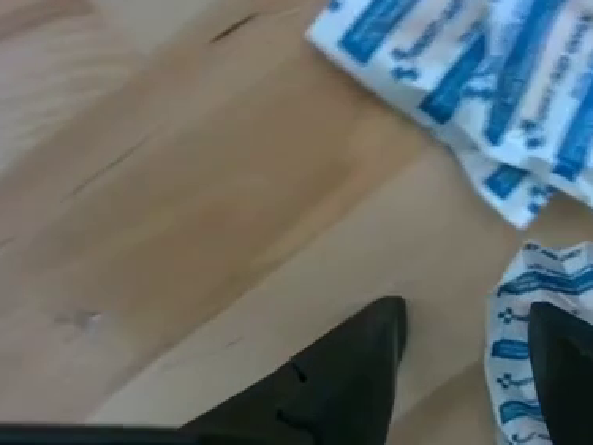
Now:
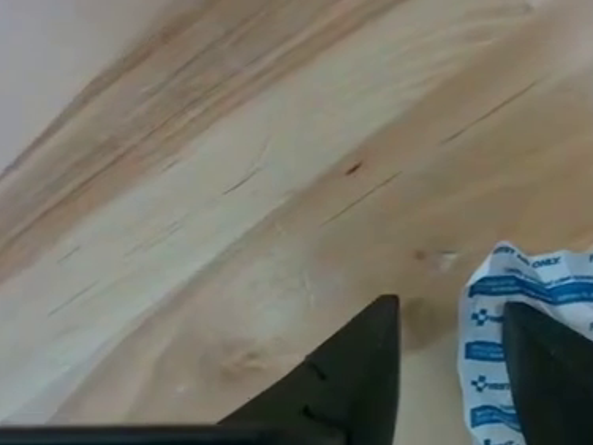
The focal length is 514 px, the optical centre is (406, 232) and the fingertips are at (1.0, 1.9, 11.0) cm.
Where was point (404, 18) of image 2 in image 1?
out of view
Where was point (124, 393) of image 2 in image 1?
out of view
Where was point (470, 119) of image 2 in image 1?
[92, 171]
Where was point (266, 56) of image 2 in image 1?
out of view
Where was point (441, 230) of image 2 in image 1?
[80, 291]
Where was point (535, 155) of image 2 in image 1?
[171, 206]
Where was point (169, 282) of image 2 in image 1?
out of view
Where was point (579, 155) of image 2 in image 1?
[219, 202]
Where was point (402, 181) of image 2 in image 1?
[24, 241]
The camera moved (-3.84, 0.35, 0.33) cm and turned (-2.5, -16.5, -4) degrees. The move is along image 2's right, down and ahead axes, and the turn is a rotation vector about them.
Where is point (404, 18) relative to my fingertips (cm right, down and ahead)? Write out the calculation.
Match in image 1: out of view, so can't triangulate
Depth by eye ≈ 9.2 cm
Right of the camera = (x - centre x) × depth / focal length = (404 - 406) × 9.2 / 514 = 0.0 cm
Down from the camera = (y - centre y) × depth / focal length = (18 - 232) × 9.2 / 514 = -3.8 cm
From the fingertips = (right, down, depth) - fingertips = (0.0, -3.8, 9.2) - (1.0, 1.9, 11.0) = (-1.0, -5.7, -1.8) cm
Between the fingers? no
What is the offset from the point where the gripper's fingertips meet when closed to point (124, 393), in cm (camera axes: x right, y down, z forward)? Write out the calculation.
Match in image 1: out of view, so can't triangulate
Depth by eye ≈ 13.0 cm
Right of the camera = (x - centre x) × depth / focal length = (124 - 406) × 13.0 / 514 = -7.1 cm
Down from the camera = (y - centre y) × depth / focal length = (393 - 232) × 13.0 / 514 = 4.1 cm
From the fingertips = (right, down, depth) - fingertips = (-7.1, 4.1, 13.0) - (1.0, 1.9, 11.0) = (-8.1, 2.2, 2.0) cm
Between the fingers? no
